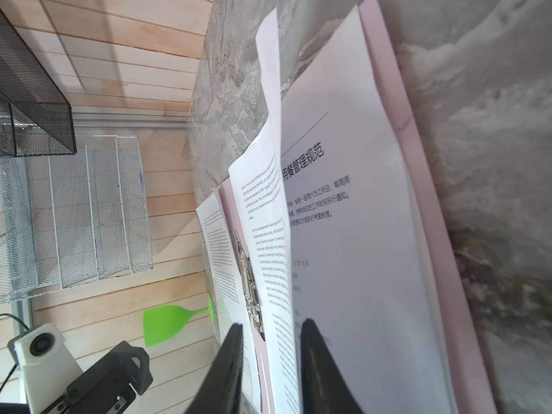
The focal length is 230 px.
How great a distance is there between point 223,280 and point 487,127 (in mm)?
424

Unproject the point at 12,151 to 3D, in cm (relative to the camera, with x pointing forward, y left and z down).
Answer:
(44.5, 53.9, -10.6)

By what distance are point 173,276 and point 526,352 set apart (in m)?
0.767

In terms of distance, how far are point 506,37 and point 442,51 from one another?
0.058 ft

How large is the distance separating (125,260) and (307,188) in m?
0.593

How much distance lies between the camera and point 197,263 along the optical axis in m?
0.745

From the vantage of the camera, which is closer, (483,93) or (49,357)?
(483,93)

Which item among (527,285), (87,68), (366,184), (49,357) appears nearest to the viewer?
(527,285)

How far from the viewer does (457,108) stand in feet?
0.278

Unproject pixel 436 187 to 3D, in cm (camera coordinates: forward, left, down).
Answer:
(9.4, -6.3, -0.7)

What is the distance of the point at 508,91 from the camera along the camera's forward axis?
0.074 meters

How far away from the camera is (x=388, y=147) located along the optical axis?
0.337ft

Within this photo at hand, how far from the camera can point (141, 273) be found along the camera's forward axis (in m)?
0.674

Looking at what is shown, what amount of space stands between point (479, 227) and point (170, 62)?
0.574 meters

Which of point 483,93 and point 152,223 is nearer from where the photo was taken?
point 483,93

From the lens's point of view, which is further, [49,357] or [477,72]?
[49,357]

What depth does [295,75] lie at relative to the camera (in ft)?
0.551

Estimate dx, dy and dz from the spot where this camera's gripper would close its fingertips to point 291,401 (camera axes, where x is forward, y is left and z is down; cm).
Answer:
(12.9, -1.9, 12.4)

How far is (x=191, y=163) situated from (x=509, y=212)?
683mm

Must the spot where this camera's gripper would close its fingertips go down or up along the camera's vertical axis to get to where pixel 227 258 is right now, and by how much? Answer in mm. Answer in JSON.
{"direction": "down", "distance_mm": 30}

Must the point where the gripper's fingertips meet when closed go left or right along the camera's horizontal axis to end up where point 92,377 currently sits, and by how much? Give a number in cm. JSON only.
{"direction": "left", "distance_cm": 21.5}

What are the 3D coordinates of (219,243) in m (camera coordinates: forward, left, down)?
(0.408, 0.103, 0.060)

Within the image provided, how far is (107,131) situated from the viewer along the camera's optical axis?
64.0 centimetres

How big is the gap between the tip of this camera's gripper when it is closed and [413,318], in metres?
0.063

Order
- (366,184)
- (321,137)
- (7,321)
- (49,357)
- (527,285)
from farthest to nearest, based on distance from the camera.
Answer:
(7,321)
(49,357)
(321,137)
(366,184)
(527,285)

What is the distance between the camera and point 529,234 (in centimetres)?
7.4

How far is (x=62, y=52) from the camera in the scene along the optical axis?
411mm
